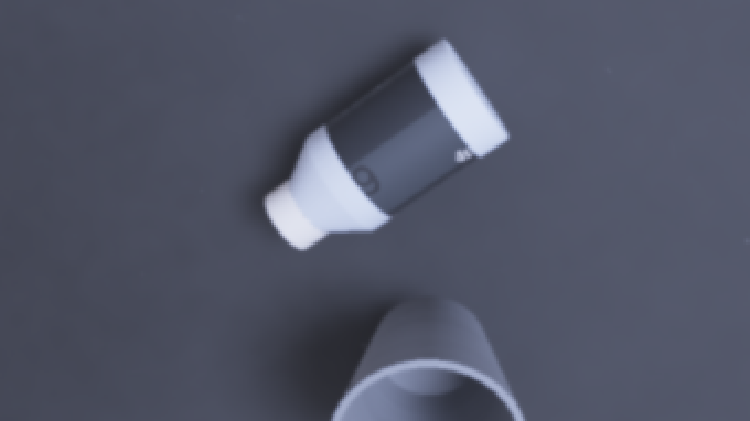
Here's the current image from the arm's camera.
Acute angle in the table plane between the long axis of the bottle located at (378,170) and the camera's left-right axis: 36°
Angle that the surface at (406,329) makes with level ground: 82°
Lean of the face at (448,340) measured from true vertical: 8°
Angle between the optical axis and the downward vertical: 17°
